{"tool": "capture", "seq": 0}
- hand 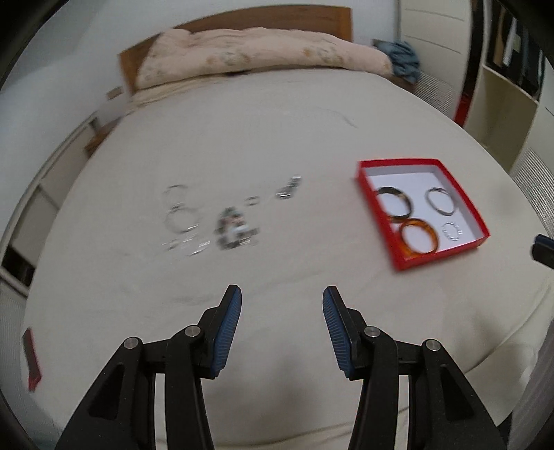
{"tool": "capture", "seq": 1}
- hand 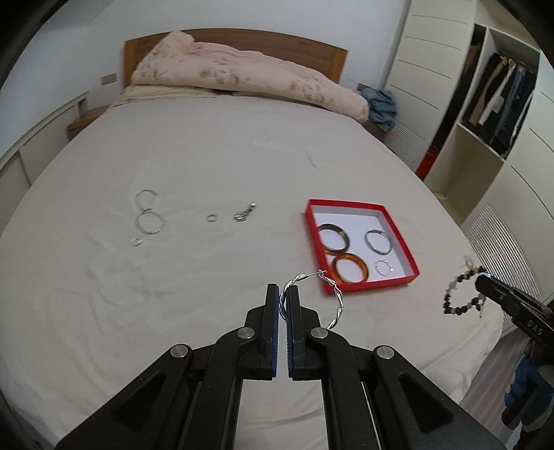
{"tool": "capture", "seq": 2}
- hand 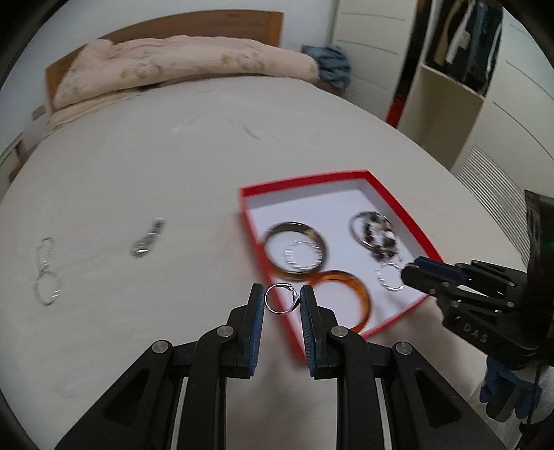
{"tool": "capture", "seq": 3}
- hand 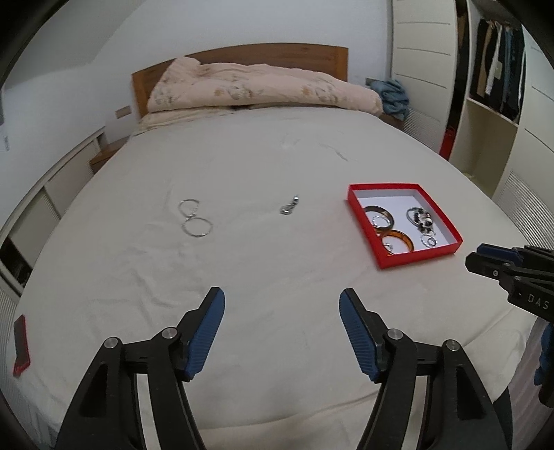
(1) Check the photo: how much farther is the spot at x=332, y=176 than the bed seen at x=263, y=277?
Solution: ~0.219m
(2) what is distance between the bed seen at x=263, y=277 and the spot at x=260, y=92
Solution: ~1.222m
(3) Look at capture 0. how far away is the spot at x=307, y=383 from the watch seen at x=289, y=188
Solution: ~0.304m
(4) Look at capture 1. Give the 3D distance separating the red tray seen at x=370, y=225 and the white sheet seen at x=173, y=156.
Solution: ~0.572m
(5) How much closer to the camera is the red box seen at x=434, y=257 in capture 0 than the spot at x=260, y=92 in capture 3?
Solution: 0.853m
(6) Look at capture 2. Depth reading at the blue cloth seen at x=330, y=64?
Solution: ~1.166m
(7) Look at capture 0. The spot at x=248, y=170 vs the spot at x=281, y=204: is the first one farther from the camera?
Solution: yep
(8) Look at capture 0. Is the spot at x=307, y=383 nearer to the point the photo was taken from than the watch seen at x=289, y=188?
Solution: yep
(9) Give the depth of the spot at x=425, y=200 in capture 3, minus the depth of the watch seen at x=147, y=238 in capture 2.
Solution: 0.188m
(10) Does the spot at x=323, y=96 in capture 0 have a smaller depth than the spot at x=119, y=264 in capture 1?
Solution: nope
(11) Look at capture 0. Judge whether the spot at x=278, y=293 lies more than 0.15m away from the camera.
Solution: yep
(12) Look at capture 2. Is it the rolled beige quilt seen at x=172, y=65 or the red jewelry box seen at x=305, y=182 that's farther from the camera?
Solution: the rolled beige quilt
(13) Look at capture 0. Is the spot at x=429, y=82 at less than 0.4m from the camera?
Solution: nope
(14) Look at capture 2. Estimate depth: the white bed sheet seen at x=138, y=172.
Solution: ~0.327m
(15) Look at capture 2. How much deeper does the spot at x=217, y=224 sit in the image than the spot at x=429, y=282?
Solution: ~0.130m
